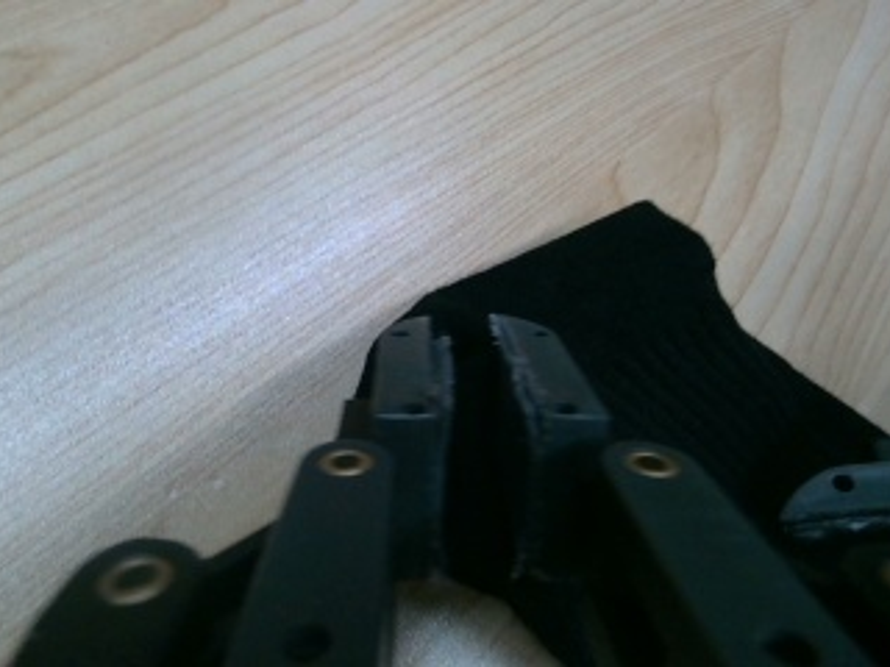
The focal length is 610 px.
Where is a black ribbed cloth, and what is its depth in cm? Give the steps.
Location: (705, 396)
Edges: (533, 254), (774, 515)
Size in pixels = sqrt((774 - 533)^2 + (515 - 254)^2) = 355 px
Real size: about 6.7 cm
Distance = focal length * real size / size in pixels = 610 * 6.7 / 355 = 11.5 cm
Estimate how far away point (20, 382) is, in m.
0.10
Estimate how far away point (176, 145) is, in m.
0.13
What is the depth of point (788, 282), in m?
0.16
